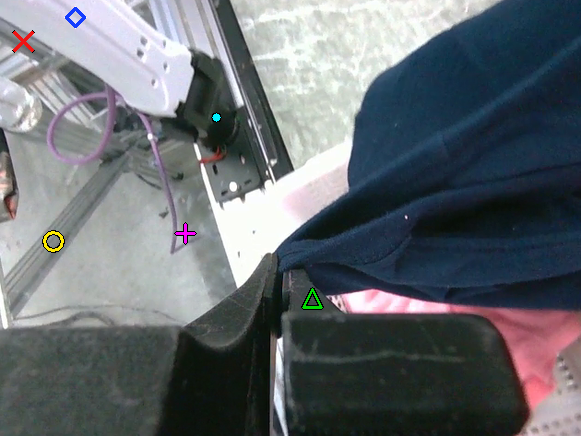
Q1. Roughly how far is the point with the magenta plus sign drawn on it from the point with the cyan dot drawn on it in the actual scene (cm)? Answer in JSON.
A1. {"estimate_cm": 103.1}

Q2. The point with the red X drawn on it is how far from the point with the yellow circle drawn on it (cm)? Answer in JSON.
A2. {"estimate_cm": 38.2}

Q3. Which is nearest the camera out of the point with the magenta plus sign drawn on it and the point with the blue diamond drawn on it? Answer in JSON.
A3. {"estimate": "point with the blue diamond drawn on it"}

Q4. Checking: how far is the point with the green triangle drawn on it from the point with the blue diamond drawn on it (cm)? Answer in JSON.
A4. {"estimate_cm": 26.1}

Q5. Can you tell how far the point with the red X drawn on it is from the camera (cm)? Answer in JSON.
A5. {"estimate_cm": 59.2}

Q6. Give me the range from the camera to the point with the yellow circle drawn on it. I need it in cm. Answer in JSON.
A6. {"estimate_cm": 76.4}

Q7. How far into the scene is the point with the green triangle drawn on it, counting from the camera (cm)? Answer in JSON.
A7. {"estimate_cm": 9.5}

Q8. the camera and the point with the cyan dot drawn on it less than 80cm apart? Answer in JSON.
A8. {"estimate": true}

